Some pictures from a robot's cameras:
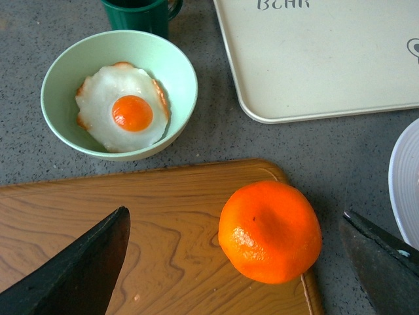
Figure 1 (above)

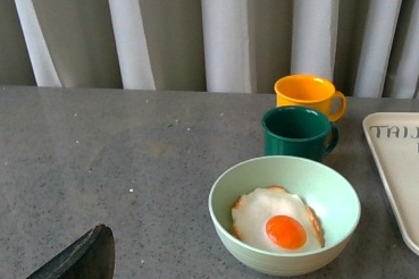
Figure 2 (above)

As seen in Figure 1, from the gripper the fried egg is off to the left.
